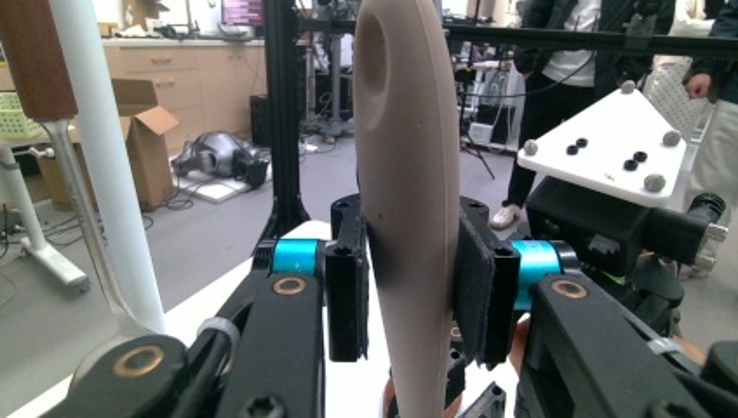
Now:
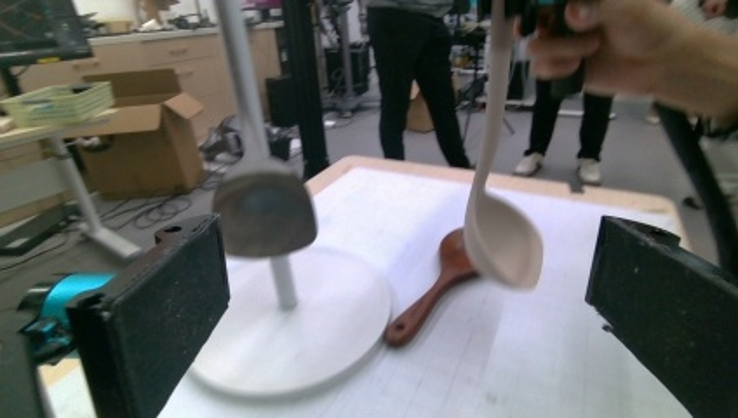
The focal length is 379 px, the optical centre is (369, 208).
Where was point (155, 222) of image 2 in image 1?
[110, 241]
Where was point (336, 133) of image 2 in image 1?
[317, 159]
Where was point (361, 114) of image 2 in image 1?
[344, 140]
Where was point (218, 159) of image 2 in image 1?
[190, 176]
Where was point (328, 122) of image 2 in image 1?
[309, 147]
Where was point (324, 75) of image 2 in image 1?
[313, 96]
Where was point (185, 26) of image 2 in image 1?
[171, 36]
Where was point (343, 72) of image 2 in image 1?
[331, 96]
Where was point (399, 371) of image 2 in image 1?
out of view
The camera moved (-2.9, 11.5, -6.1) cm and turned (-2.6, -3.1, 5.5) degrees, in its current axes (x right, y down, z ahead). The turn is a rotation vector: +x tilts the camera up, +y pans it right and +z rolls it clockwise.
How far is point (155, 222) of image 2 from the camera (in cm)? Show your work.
In image 1: (110, 241)
Lens distortion: small
Corrected for the turn = (110, 241) rotated by (2.6, 3.1, -5.5) degrees = (143, 246)
Shift in y = 246 - 222 = 24 px
Pixels from centre = 246 - 208 = 38 px
Depth = (focal length * move down - pixels from centre * move ahead) / shift = (379 * 11.5 - 38 * (-6.1)) / 24 = (4358.5 - (-231.8)) / 24 = 4590.3 / 24 = 191.3 cm
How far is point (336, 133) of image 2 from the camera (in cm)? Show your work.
In image 1: (317, 159)
Lens distortion: small
Corrected for the turn = (317, 159) rotated by (2.6, 3.1, -5.5) degrees = (332, 146)
Shift in y = 146 - 133 = 13 px
Pixels from centre = 146 - 208 = -62 px
Depth = (focal length * move down - pixels from centre * move ahead) / shift = (379 * 11.5 - (-62) * (-6.1)) / 13 = (4358.5 - 378.2) / 13 = 3980.3 / 13 = 306.2 cm
